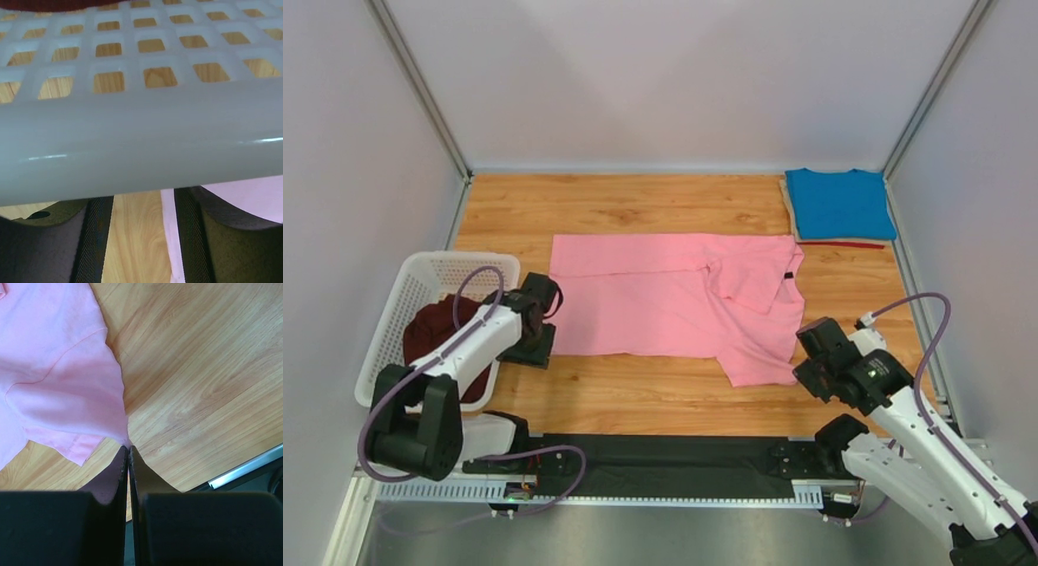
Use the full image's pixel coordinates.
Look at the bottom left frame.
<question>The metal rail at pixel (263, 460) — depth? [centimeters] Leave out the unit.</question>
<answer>21.4</answer>
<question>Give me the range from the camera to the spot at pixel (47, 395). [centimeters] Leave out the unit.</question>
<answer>22.6</answer>
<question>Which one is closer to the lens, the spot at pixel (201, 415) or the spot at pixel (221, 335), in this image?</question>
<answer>spot at pixel (221, 335)</answer>
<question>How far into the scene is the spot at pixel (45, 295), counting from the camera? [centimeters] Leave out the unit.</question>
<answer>19.7</answer>
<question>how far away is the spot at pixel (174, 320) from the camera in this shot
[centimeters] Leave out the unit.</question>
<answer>18.5</answer>
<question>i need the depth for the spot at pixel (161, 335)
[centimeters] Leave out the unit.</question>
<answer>19.2</answer>
